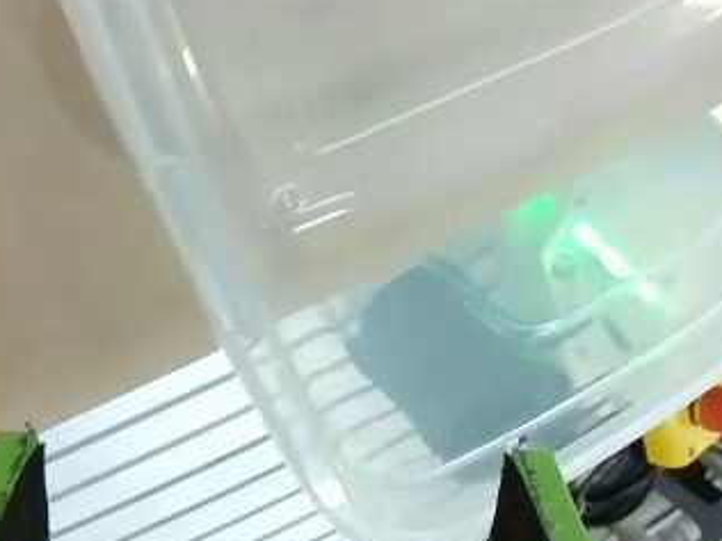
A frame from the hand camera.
Question: Is the gap between the camera and pixel column 526, row 165 smaller than 500 millimeters?
Answer: Yes

Question: Given pixel column 71, row 67 and pixel column 359, row 19, return the one farther from the camera.
Answer: pixel column 359, row 19

Question: Pixel column 282, row 83 vs pixel column 30, row 507: is the first one nearer the camera?
Answer: No

Question: Judging from the image, how far is pixel column 58, row 295 from pixel column 71, row 67, in millimeters?
Answer: 67

Question: Depth of pixel column 58, row 295 from the viewer, in millimeters?
Answer: 222

Question: I want to know how far pixel column 405, row 140 is from the camera. [millimeters]
Answer: 252

